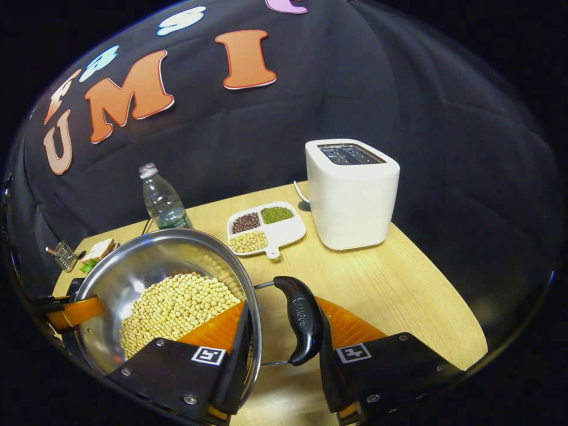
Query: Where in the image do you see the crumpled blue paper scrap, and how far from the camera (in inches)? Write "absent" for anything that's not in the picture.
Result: absent
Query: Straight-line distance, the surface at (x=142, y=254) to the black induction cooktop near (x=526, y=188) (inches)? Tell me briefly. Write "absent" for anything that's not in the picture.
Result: absent
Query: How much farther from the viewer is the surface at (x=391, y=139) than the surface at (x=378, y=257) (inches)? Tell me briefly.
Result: It's 11 inches deeper.
